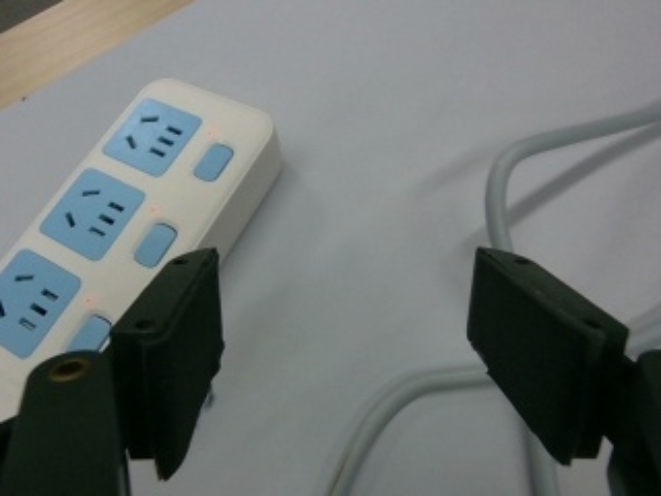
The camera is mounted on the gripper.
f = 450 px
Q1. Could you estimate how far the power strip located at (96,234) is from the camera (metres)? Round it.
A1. About 0.17 m.

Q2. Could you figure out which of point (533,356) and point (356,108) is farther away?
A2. Point (356,108).

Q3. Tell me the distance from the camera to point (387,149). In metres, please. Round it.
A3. About 0.22 m.

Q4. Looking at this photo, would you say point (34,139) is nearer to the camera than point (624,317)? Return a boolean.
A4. False

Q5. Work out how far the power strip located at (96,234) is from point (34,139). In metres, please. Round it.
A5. About 0.10 m.

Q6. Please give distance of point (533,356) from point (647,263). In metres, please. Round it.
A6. About 0.14 m.

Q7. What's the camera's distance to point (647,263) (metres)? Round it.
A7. About 0.19 m.

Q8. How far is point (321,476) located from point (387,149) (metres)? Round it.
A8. About 0.15 m.

